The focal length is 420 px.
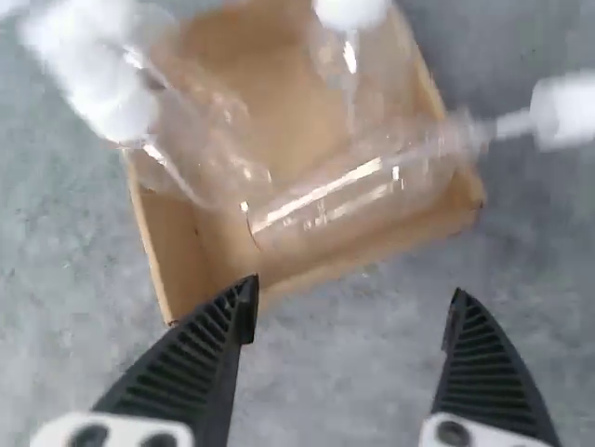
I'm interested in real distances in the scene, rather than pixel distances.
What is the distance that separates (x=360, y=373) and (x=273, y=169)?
0.432 ft

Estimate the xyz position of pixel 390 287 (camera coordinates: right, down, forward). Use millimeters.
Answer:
(45, 33, 222)

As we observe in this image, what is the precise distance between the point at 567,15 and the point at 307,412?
255 millimetres

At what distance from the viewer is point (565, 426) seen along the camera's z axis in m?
0.189

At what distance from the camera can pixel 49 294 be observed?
306 millimetres

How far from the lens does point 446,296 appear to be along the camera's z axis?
21.3 centimetres

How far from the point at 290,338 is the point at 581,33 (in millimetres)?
225

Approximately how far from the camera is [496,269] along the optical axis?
0.208m

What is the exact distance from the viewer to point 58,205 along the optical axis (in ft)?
1.036

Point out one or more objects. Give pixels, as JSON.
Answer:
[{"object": "tipped bottle", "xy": [363, 191]}]

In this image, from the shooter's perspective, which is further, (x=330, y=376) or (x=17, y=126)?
(x=17, y=126)

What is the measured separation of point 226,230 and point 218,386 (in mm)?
178

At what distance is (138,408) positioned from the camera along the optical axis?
0.273 ft

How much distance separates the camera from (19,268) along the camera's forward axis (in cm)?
31.8

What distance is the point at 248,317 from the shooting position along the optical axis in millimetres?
123

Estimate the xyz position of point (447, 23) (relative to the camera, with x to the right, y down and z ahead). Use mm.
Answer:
(83, -117, 245)

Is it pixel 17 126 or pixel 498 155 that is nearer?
pixel 498 155
